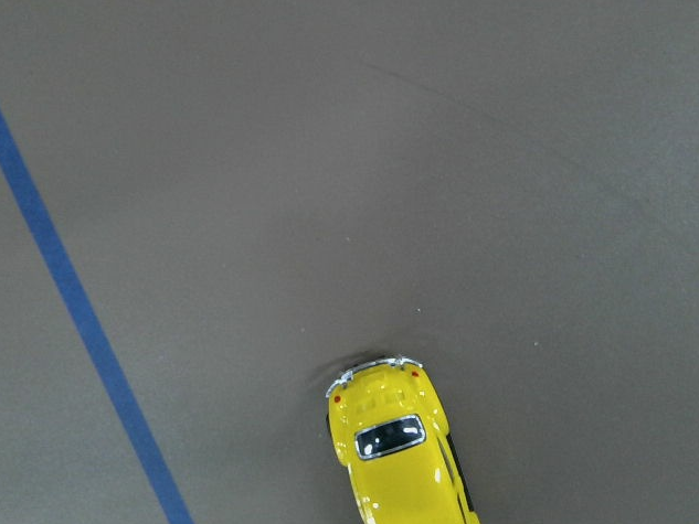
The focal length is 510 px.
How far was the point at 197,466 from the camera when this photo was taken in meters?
0.226

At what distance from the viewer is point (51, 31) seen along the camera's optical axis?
0.208 meters

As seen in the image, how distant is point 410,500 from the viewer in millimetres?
189

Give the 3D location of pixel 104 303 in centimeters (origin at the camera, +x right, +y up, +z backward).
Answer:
(-10.5, -1.8, -21.9)

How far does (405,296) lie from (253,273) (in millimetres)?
66

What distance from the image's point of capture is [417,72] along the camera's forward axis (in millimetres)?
209

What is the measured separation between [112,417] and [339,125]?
161mm

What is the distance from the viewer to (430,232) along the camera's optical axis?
0.709 feet

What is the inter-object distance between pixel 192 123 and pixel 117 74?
3.6 centimetres

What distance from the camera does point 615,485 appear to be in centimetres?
22.7

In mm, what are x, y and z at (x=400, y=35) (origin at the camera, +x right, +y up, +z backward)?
(21, 93, -208)

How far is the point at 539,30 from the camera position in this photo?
0.208 meters

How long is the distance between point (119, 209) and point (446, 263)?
0.460ft

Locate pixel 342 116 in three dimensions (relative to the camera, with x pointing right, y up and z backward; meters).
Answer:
(-0.003, 0.060, -0.211)

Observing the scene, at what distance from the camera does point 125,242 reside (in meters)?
0.216

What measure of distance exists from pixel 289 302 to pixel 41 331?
109 millimetres

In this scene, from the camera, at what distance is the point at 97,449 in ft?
0.739
